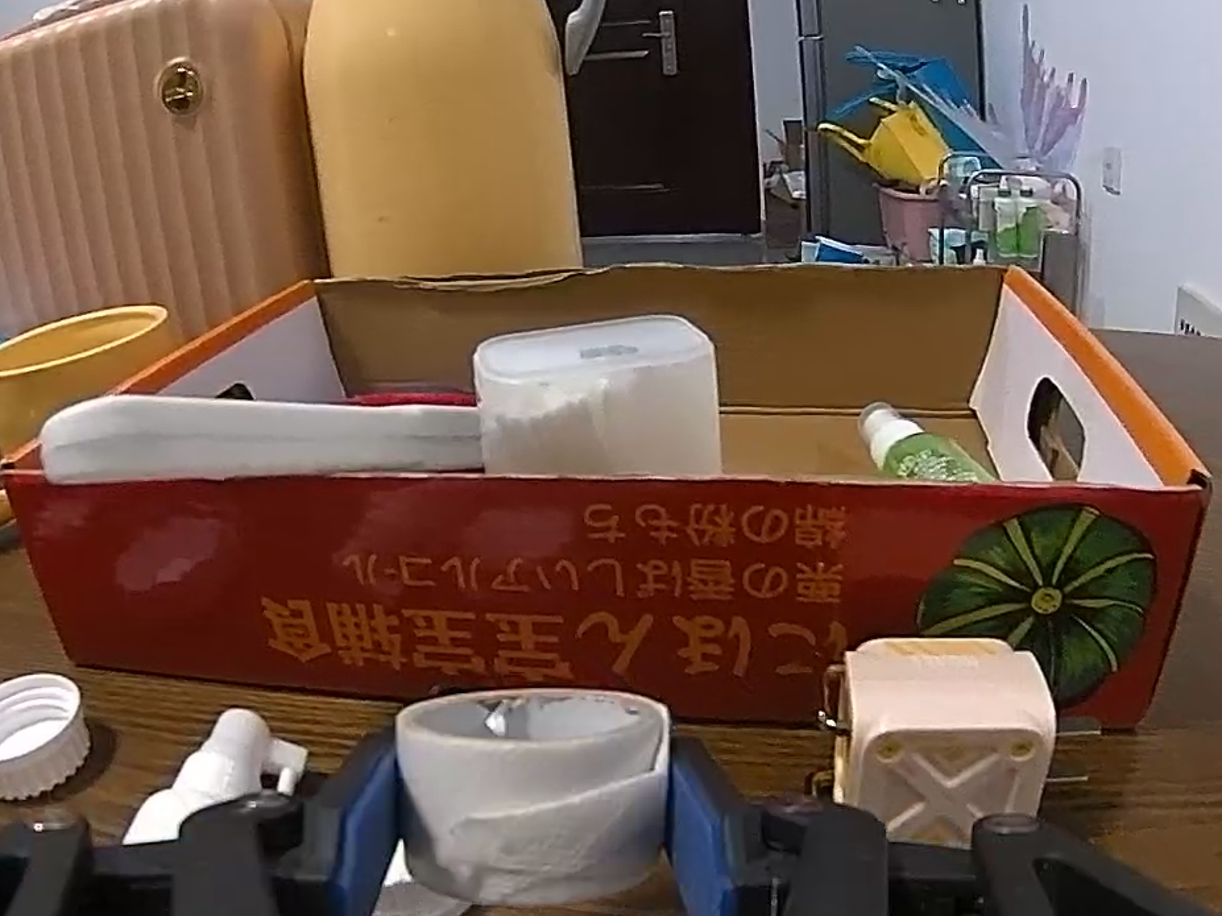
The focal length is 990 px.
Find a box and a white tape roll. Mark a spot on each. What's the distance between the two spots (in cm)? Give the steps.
Box: at (597, 606), depth ≈ 23.3 cm
White tape roll: at (531, 798), depth ≈ 11.4 cm
Offset across the image ≈ 2.0 cm
Depth offset = 23.3 − 11.4 = 11.9 cm
Total distance = √(offset across the image² + depth offset²) = √(2.0² + 11.9²) = 12.1 cm
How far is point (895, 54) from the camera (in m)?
2.54
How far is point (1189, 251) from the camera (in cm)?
119.6
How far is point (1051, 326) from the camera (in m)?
0.32
